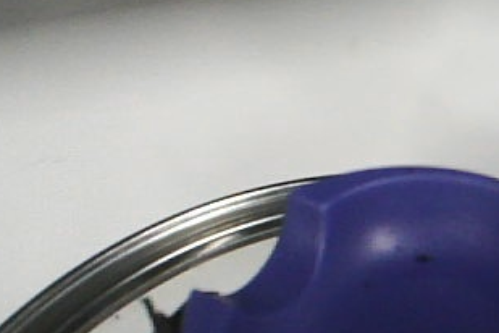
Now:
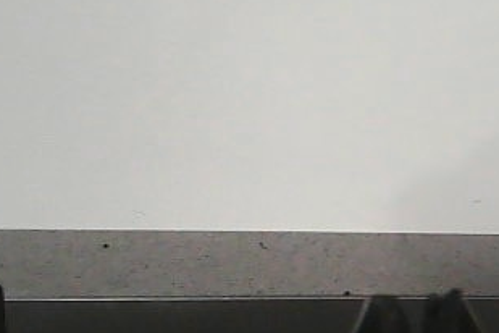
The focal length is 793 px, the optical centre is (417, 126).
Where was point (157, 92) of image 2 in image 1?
out of view
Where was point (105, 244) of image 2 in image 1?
out of view
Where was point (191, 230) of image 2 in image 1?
out of view
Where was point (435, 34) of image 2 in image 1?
hidden
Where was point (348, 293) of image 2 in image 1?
out of view
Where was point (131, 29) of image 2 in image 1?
out of view
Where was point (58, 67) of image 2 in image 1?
out of view
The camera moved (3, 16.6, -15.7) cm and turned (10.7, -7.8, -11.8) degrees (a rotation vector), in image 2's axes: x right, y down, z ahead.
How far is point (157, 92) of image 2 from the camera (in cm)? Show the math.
In image 1: out of view, so can't triangulate
Estimated depth ≈ 52.5 cm
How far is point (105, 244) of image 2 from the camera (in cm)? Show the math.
In image 1: out of view, so can't triangulate
Estimated depth ≈ 53.2 cm
